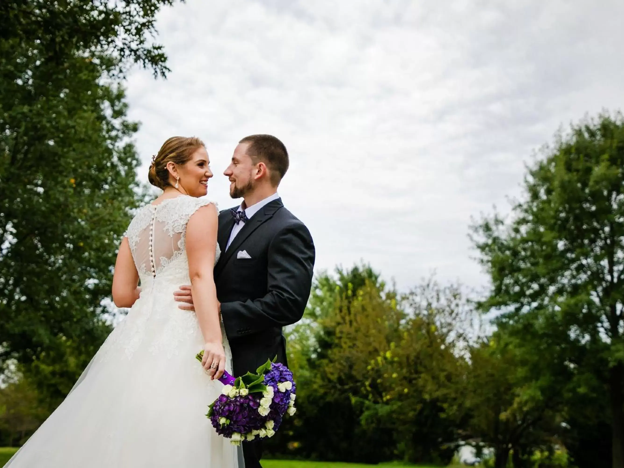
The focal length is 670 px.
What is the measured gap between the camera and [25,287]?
18.9m

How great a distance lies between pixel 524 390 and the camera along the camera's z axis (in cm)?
2619

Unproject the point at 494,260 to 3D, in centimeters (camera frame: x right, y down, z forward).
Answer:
(749, 110, 2772)

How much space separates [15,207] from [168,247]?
15525 mm

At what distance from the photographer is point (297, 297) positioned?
3882 millimetres

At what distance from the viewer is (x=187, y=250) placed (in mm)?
3818

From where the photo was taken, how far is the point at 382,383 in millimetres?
34019

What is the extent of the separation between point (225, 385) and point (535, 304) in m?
25.2

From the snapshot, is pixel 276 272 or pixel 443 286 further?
pixel 443 286

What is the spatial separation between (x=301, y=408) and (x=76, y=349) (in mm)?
16568

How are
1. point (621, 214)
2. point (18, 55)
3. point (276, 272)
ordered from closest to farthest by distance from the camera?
point (276, 272), point (18, 55), point (621, 214)

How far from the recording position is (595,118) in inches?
1127

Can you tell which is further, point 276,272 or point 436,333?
point 436,333

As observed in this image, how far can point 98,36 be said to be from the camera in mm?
9889

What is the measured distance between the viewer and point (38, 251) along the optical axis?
2021cm

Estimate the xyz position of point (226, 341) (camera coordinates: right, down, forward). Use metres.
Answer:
(-0.50, 0.63, 3.93)

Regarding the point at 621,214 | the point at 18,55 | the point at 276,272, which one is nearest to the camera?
the point at 276,272

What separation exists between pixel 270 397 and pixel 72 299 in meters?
17.9

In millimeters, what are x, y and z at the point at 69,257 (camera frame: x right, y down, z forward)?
(-7308, 724, 20118)

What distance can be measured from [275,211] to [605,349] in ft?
76.6

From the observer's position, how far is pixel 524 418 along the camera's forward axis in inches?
1210

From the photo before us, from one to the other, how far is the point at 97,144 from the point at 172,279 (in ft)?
63.9

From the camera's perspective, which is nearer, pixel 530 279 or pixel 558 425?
pixel 530 279
